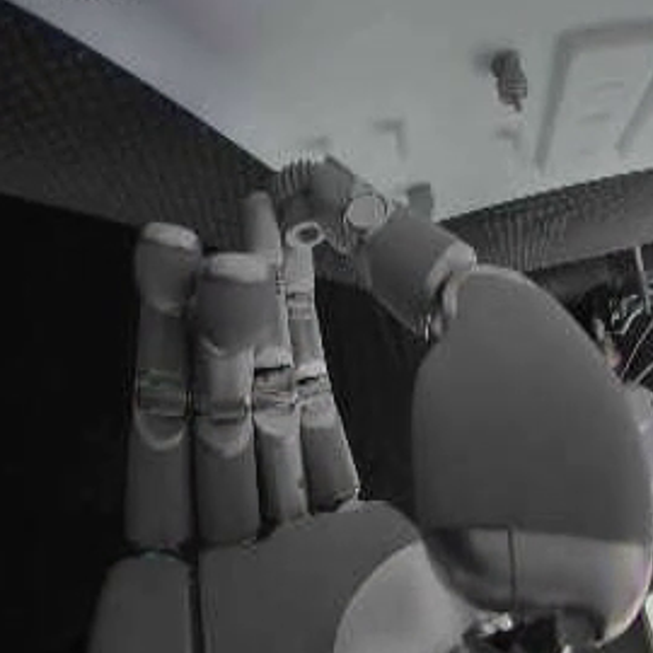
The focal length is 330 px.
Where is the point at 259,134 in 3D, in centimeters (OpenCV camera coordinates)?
(-3.5, -7.7, 15.3)

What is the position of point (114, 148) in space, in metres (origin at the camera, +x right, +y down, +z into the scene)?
(-0.111, -0.072, 0.140)

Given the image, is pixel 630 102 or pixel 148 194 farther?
pixel 148 194

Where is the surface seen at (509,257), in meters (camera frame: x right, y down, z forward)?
(0.288, -0.088, 0.459)

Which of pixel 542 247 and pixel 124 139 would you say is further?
pixel 542 247

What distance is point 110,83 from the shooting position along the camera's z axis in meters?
0.105

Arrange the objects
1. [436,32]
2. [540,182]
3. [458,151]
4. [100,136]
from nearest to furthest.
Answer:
1. [436,32]
2. [100,136]
3. [458,151]
4. [540,182]

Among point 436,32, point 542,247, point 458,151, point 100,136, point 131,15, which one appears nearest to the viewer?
point 131,15

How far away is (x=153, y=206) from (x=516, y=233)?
38.3cm

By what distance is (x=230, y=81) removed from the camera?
0.118 metres

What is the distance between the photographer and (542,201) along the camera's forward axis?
26.5cm

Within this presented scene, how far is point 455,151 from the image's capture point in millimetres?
182

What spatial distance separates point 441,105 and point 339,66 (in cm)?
5.8

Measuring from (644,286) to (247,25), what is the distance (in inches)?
50.85

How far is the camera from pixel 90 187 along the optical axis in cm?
16.2

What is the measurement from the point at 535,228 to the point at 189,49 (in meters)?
0.391

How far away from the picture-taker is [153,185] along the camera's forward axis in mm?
178

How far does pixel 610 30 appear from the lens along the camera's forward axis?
8.1 centimetres

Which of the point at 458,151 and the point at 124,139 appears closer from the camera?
the point at 124,139

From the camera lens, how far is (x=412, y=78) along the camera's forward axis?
0.126 m

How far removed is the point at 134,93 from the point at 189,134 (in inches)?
1.41

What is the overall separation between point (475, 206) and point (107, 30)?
0.922ft

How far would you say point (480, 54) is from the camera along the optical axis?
110 millimetres
